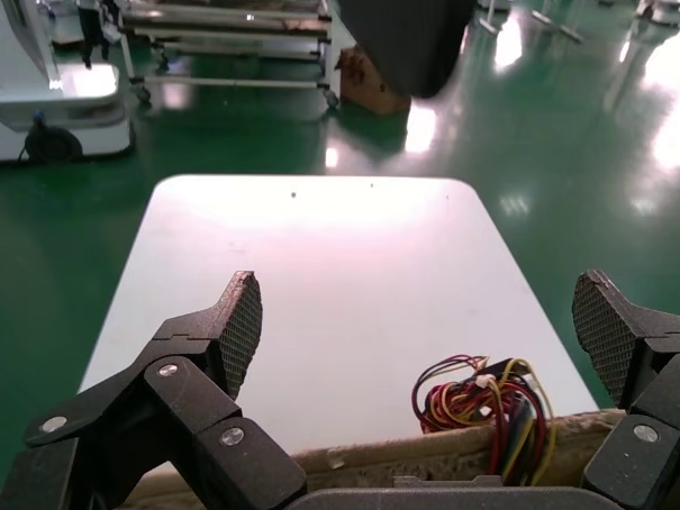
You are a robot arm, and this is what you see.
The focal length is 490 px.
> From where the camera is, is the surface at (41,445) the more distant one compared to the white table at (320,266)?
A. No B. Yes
A
